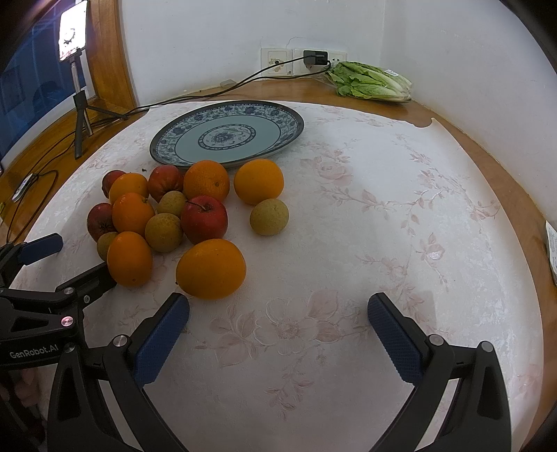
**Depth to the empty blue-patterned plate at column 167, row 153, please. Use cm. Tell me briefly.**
Maybe 19.9 centimetres.

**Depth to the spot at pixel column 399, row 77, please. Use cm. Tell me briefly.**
I'd estimate 35.8 centimetres.

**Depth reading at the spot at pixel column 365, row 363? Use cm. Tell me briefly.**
The camera is 9.1 centimetres from the spot at pixel column 365, row 363.

